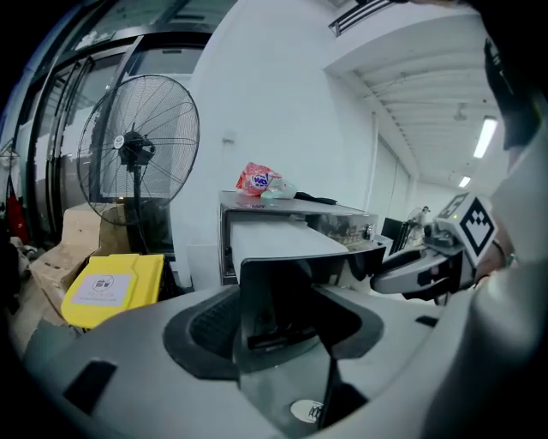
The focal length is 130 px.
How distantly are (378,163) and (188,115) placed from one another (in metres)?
2.681

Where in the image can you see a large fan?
[137,147]

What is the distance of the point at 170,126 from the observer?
0.601m

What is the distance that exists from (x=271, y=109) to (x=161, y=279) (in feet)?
4.286

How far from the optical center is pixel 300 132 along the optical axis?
3.355 feet

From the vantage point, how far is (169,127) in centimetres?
59.8

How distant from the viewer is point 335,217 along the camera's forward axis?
1.029ft

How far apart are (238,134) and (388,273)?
42.48 inches

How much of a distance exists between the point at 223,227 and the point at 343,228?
1.022 ft

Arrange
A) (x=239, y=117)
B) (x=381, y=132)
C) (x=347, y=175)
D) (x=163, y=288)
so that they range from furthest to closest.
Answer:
1. (x=381, y=132)
2. (x=347, y=175)
3. (x=239, y=117)
4. (x=163, y=288)

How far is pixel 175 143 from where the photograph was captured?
2.173 feet

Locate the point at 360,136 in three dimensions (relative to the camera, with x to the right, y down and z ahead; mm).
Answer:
(1145, -1117, 1371)

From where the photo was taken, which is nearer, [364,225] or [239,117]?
[364,225]

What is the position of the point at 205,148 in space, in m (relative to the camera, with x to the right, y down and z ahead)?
(-0.485, -0.495, 0.769)

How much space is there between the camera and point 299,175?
3.719 ft

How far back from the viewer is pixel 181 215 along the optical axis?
2.642 ft

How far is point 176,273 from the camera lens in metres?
1.043

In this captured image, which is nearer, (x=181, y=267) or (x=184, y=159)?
(x=184, y=159)
